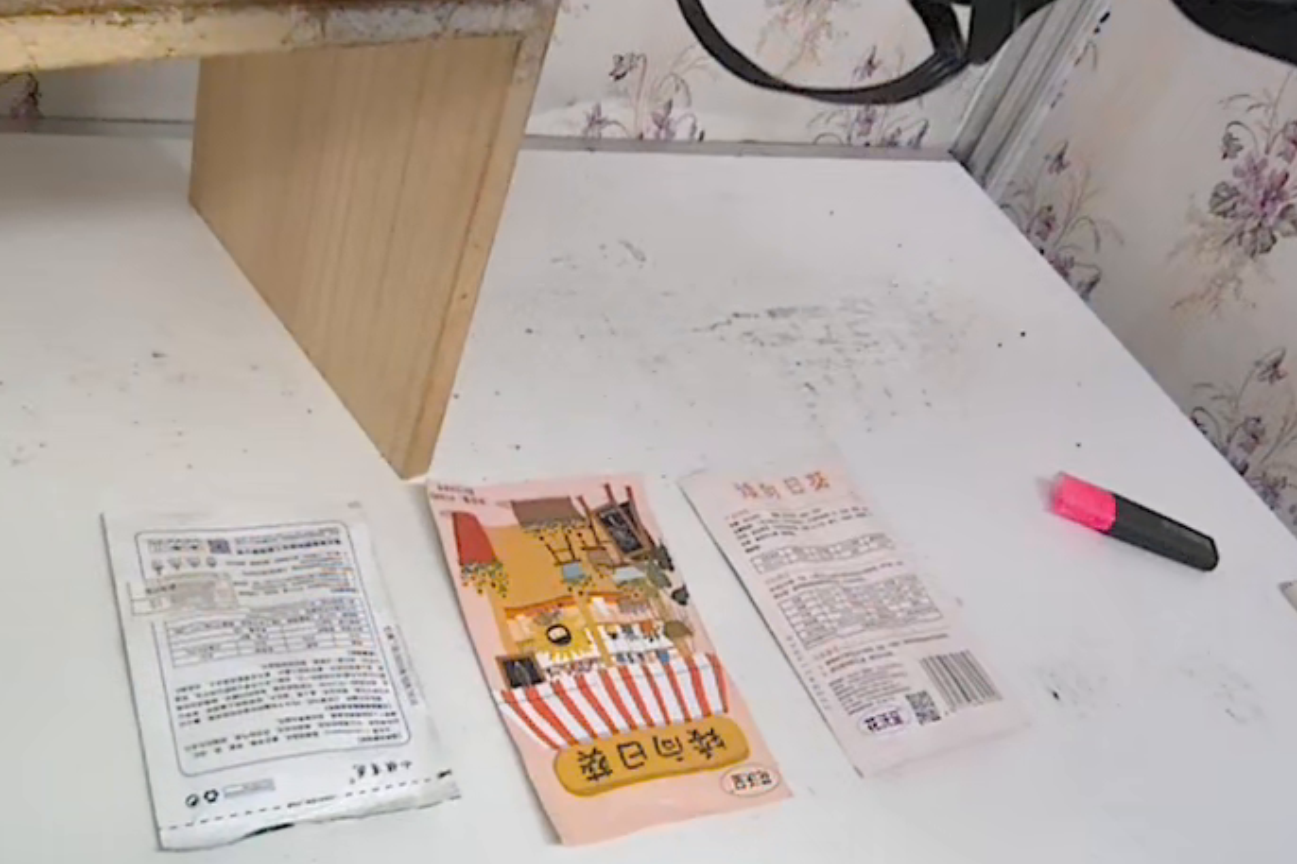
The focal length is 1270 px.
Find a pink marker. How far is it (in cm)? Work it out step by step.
Pixel: (1080, 501)
Endpoints: (1052, 490), (1219, 561)
Size in the image = sqrt((1219 - 1052)^2 + (561 - 490)^2) = 181 px
Physical size: about 10.8 cm
Distance from the camera = focal length * physical size / size in the image = 1270 * 10.8 / 181 = 75.8 cm
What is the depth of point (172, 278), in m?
0.598
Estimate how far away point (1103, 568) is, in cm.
71.3
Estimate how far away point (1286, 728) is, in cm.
67.9
